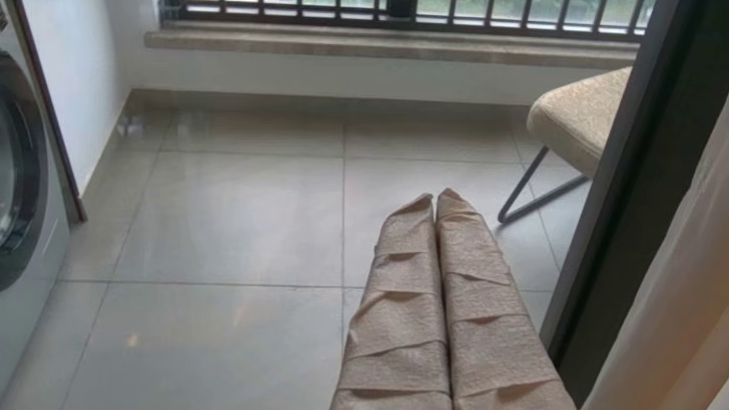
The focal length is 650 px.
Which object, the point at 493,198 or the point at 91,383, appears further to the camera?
the point at 493,198

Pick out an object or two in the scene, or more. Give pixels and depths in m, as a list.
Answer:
- tiled balcony floor (217, 284): 1.539 m

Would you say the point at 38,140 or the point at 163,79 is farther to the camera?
the point at 163,79

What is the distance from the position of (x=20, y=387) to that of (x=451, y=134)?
1332 millimetres

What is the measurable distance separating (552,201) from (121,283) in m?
1.166

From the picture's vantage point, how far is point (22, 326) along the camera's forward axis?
1322 millimetres

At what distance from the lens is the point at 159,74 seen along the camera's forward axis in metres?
2.028

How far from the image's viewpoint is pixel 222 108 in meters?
2.067

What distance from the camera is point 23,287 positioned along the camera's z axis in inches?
51.80

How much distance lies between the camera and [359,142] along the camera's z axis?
197.2cm

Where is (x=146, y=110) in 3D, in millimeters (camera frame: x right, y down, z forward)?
(-670, -287, 2030)

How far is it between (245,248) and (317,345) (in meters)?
0.350

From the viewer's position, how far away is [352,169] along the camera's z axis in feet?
6.151

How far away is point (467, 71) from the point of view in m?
2.027

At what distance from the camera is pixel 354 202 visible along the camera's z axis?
1773mm

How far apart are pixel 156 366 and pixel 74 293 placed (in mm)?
299

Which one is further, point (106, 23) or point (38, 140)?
point (106, 23)

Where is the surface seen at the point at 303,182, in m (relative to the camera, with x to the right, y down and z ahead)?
(-0.172, -0.060, 1.827)
